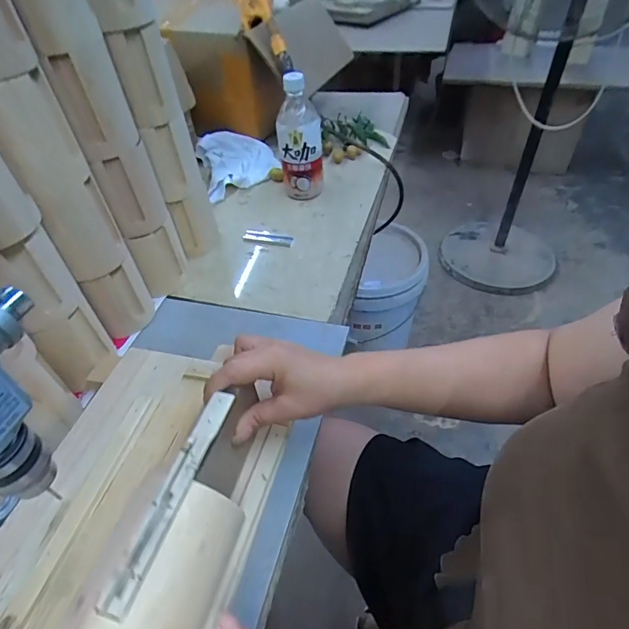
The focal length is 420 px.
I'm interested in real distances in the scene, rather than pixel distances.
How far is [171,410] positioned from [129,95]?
13.46 inches

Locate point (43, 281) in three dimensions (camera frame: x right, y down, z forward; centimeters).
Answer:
(-25.4, -3.1, 39.8)

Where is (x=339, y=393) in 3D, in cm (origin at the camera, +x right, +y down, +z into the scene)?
(2.1, 6.4, 34.8)

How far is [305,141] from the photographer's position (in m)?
0.64

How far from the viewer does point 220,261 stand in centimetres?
62.2

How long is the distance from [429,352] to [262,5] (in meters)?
0.65

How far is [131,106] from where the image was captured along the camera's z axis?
470 millimetres

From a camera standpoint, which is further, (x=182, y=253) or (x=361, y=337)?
(x=361, y=337)

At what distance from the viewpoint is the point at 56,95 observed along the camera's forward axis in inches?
15.45

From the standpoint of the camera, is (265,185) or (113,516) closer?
(113,516)

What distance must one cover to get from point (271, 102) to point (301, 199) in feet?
0.67

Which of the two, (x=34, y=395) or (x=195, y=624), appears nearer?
(x=195, y=624)

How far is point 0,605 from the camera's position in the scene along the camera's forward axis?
313 mm

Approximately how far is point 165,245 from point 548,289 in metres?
1.46

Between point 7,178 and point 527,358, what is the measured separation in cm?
44.5

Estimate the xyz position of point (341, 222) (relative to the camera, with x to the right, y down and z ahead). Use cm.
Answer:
(4.2, -14.3, 65.7)

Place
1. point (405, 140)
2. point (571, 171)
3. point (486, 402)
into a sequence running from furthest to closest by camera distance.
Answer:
point (405, 140), point (571, 171), point (486, 402)

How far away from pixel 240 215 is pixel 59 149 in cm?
33.3

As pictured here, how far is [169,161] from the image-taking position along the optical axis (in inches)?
20.97

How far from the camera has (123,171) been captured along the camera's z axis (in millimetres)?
468

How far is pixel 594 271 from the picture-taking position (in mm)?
1628

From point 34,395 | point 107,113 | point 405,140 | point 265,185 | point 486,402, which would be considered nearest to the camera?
point 486,402

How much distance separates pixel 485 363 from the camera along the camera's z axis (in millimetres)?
353
